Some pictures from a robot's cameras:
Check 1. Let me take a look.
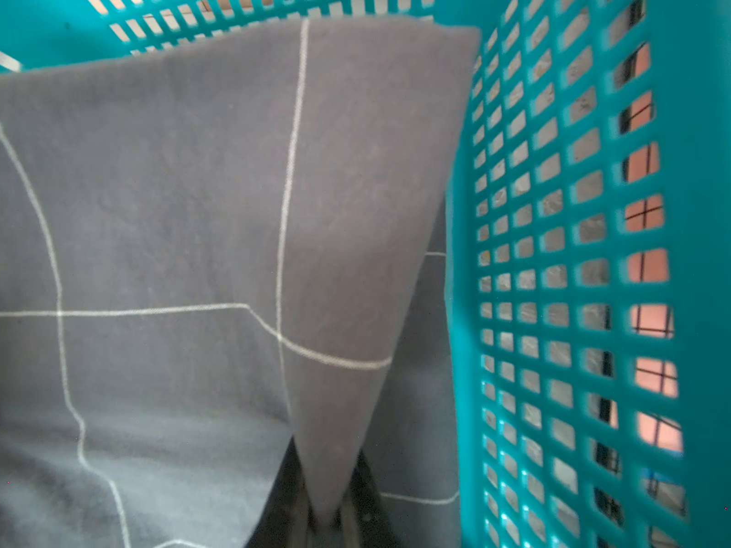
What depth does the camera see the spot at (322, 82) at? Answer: Roughly 68 mm.
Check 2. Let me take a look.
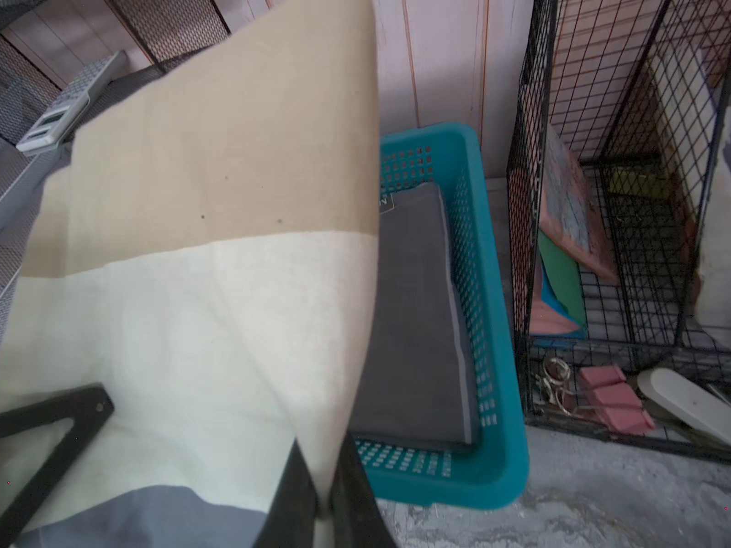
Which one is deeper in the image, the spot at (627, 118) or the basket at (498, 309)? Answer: My answer is the spot at (627, 118).
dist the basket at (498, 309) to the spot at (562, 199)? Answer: roughly 123 mm
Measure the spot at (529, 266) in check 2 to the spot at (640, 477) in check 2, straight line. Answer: approx 189 mm
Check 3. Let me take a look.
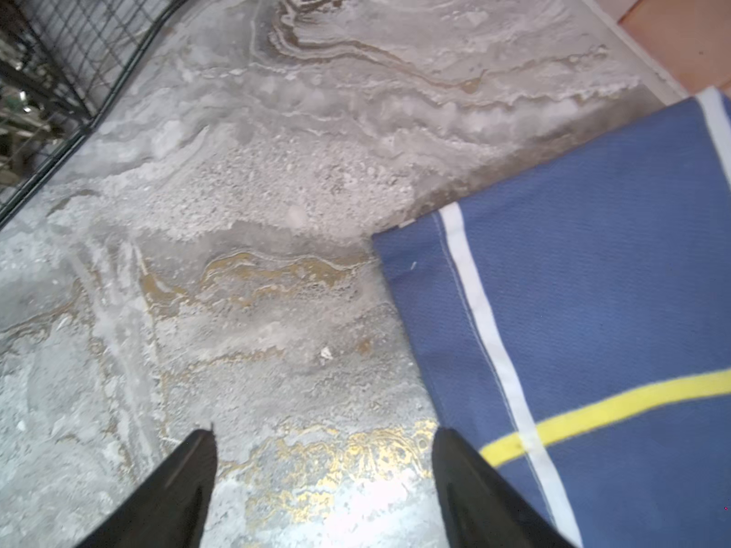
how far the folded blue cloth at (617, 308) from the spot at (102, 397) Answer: Close to 279 mm.
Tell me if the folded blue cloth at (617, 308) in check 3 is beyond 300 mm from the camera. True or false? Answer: false
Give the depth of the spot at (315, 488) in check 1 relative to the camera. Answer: Approximately 70 mm.
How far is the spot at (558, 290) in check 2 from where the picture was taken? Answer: Maybe 269 mm.
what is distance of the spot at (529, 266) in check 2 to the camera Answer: Around 268 mm.
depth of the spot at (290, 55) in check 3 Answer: It's roughly 177 mm from the lens.
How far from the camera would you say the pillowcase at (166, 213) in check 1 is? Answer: It's about 78 mm away.
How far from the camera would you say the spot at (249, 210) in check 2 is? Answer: That's 98 mm.
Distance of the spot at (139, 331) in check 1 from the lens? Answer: Around 81 mm.
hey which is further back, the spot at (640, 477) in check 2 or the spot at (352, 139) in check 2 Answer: That would be the spot at (640, 477) in check 2.
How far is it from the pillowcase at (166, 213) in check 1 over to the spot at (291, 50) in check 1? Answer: Best guess: 51 mm.
